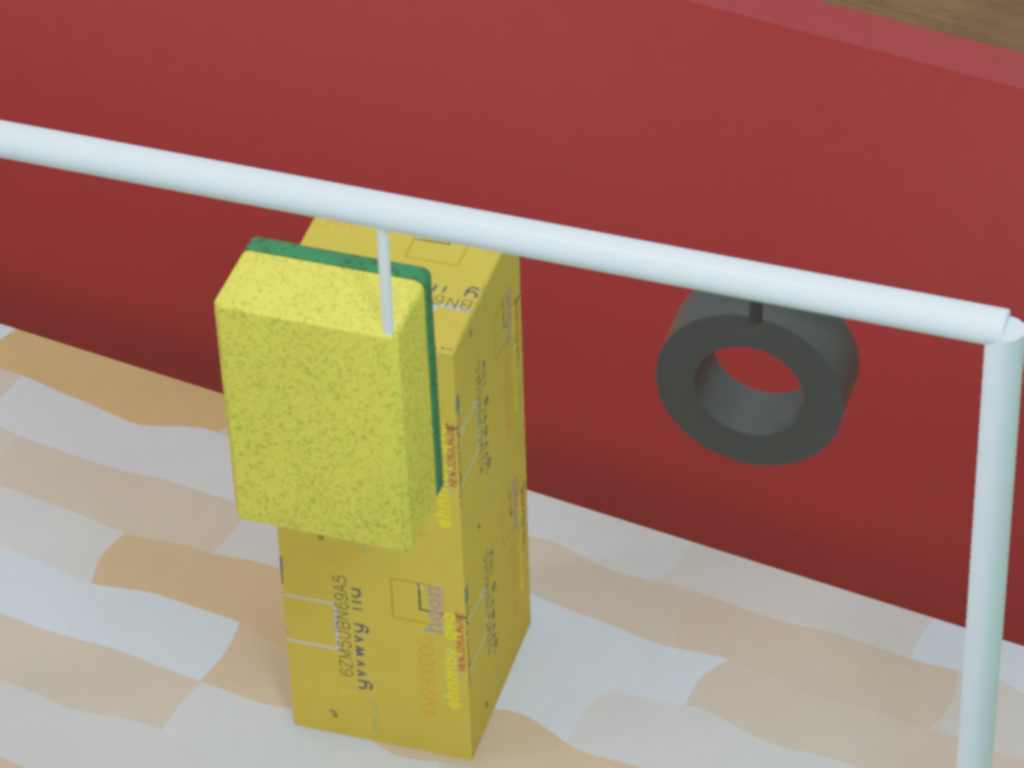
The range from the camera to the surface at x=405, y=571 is 1.36 metres.
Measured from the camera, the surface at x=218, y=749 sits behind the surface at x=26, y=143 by 0.27 metres.
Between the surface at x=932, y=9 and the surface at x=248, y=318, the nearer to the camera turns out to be the surface at x=248, y=318.
